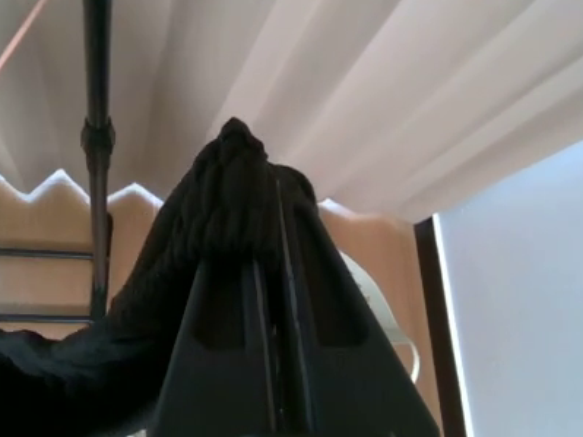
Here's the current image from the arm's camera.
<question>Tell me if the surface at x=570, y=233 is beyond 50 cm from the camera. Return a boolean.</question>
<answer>true</answer>
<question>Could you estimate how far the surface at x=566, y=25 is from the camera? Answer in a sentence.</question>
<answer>From the lens, the surface at x=566, y=25 is about 74.2 cm away.</answer>
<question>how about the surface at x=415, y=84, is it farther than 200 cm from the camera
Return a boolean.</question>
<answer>false</answer>
